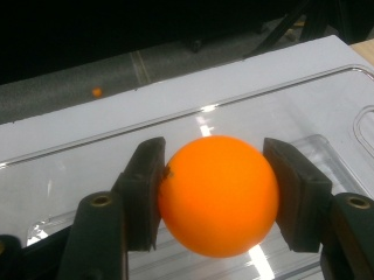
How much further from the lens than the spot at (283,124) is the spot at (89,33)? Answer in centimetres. 79.8
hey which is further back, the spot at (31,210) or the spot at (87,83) spot at (87,83)
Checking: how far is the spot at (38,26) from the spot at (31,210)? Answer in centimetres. 96.2
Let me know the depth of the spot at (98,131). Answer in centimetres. 24.1
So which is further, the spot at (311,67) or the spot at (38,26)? spot at (38,26)
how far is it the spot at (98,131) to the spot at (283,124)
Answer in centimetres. 16.9
